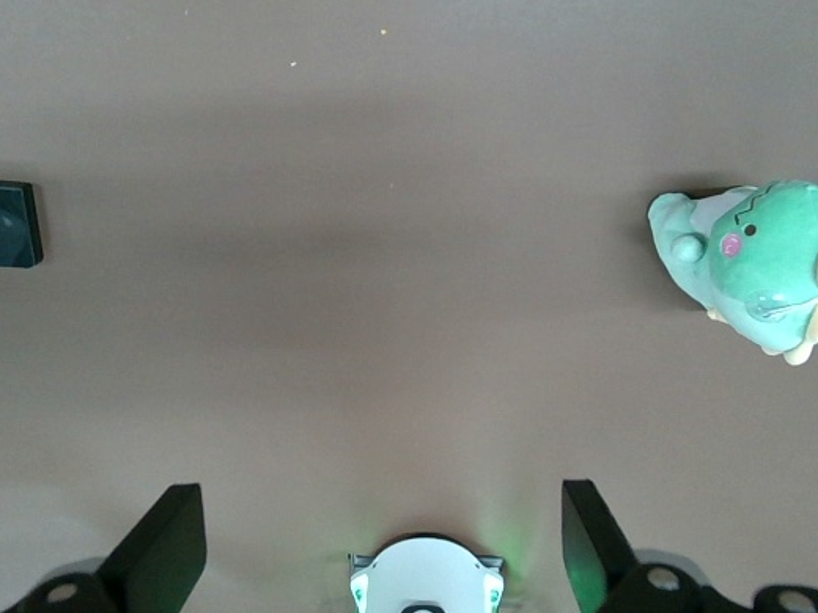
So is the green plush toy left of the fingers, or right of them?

right

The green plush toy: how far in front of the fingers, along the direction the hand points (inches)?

10 in

